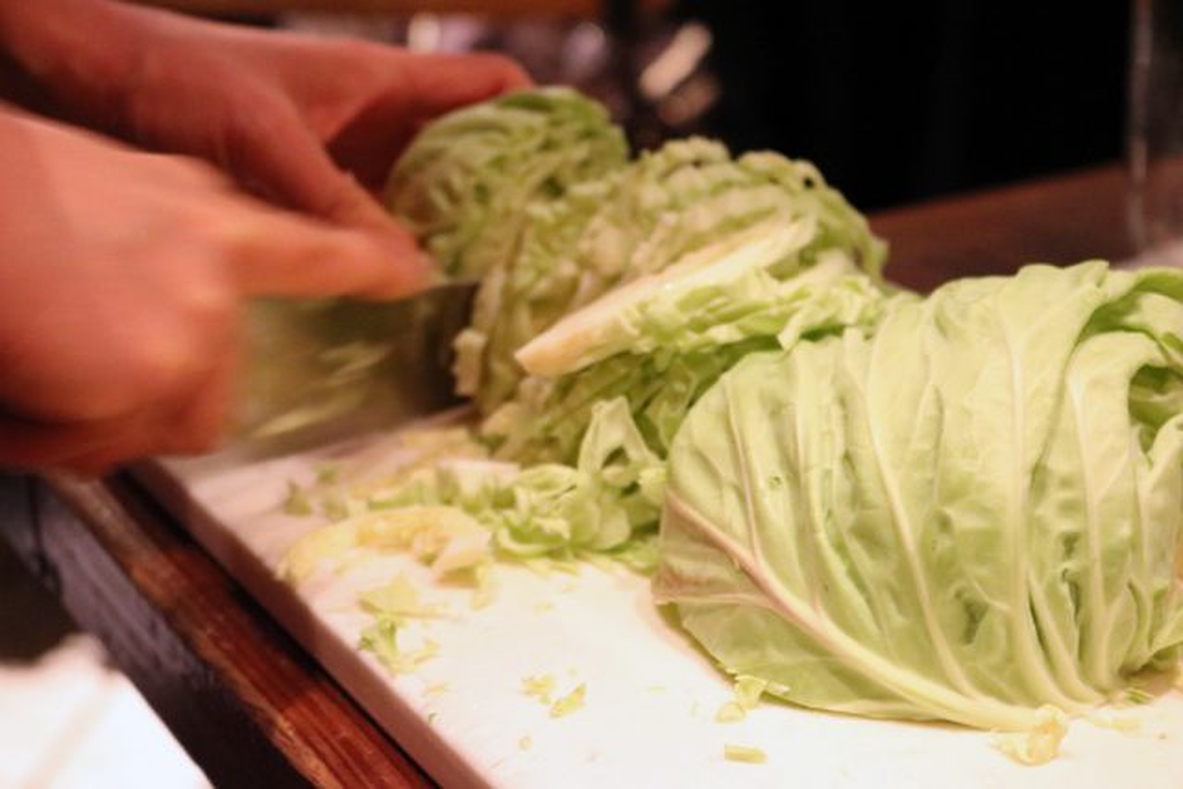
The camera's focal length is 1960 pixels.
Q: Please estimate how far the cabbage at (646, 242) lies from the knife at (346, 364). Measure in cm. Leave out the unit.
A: 11.7
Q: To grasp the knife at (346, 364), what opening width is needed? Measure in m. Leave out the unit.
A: 0.050
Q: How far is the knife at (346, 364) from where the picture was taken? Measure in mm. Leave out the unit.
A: 705
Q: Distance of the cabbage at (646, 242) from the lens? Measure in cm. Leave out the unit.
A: 68.5
